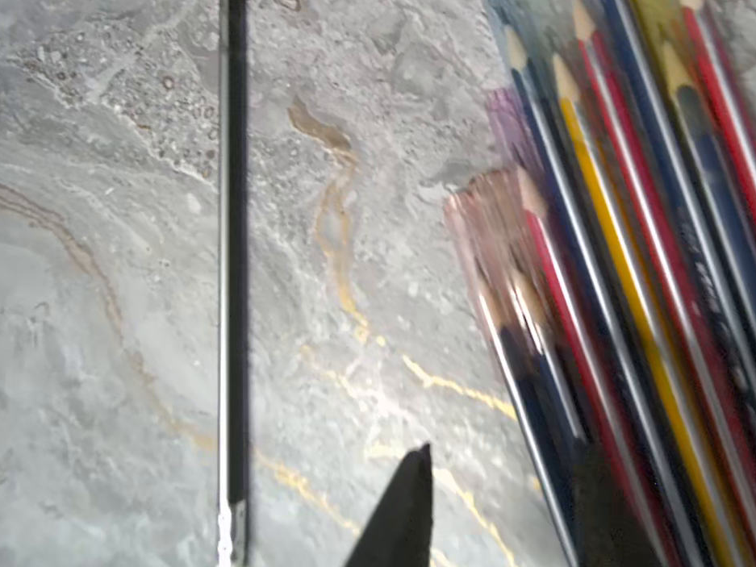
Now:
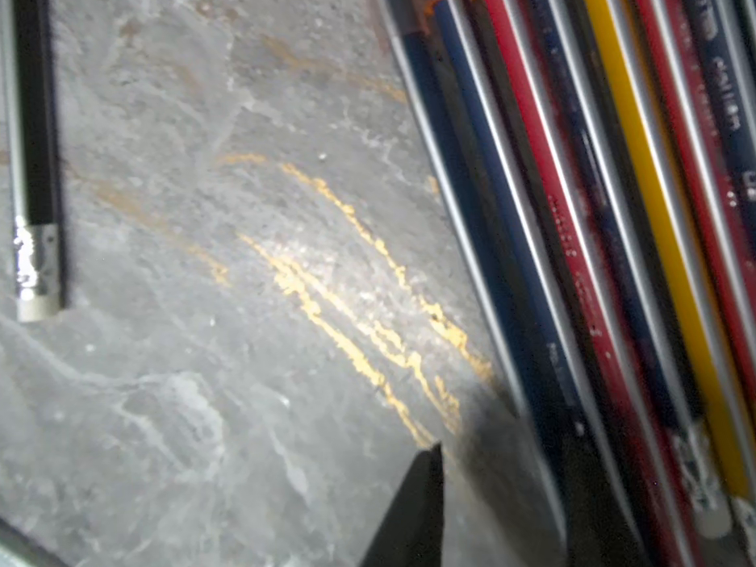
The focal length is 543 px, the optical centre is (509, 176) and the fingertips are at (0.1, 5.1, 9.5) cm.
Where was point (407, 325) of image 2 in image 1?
out of view
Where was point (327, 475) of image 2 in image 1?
out of view
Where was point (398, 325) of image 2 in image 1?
out of view
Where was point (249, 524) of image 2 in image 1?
out of view
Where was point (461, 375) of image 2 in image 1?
out of view
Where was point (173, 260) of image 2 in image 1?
[332, 532]
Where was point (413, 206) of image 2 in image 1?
[519, 499]
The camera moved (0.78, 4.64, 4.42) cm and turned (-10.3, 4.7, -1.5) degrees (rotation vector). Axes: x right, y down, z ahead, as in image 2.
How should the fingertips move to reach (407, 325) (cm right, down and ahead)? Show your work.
Match in image 1: out of view, so can't triangulate
Depth: about 10.9 cm
Right of the camera: about -2.0 cm
Down from the camera: about 2.8 cm
Offset = (right, down, depth) - fingertips = (-2.0, 2.8, 10.9) - (0.1, 5.1, 9.5) = (-2.1, -2.3, 1.4) cm
Between the fingers? no
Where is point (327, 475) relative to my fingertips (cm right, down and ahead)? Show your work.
Match in image 1: out of view, so can't triangulate
Depth: about 11.2 cm
Right of the camera: about -3.7 cm
Down from the camera: about 5.8 cm
Offset = (right, down, depth) - fingertips = (-3.7, 5.8, 11.2) - (0.1, 5.1, 9.5) = (-3.8, 0.7, 1.7) cm
Between the fingers? maybe
